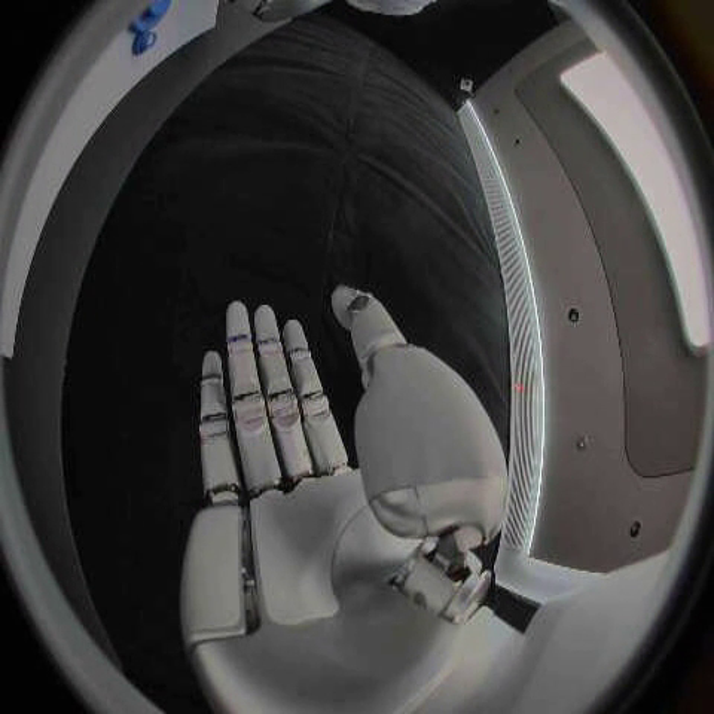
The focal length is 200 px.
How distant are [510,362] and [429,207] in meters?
1.098

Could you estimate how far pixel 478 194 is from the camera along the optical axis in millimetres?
1563

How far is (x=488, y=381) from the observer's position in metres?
1.038

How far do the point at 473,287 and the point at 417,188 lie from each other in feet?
1.942

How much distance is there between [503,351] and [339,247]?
1.296 m

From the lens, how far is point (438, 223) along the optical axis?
100.5cm

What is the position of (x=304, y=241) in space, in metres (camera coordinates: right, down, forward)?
(-0.150, -0.287, 0.580)

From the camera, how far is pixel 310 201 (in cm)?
60.8

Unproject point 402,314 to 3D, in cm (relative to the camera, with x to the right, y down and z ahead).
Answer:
(19.3, -12.9, 75.5)

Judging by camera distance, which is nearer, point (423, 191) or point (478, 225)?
point (423, 191)

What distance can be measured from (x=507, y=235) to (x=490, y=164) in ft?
2.843

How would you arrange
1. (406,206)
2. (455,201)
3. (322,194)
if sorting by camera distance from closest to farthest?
(322,194) → (406,206) → (455,201)

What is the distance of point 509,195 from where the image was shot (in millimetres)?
1340

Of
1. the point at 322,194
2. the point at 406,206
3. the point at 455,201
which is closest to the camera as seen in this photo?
the point at 322,194

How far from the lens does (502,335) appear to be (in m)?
1.234

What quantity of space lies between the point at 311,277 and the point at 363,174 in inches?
20.53

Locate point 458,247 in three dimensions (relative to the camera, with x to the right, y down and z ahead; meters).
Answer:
(0.666, -0.545, 1.087)

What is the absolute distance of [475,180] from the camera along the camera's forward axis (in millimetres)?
1619

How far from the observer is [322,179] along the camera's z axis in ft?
2.109

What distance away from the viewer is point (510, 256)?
135.2cm

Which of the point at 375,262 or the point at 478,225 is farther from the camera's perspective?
the point at 478,225

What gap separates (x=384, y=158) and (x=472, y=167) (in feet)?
5.756
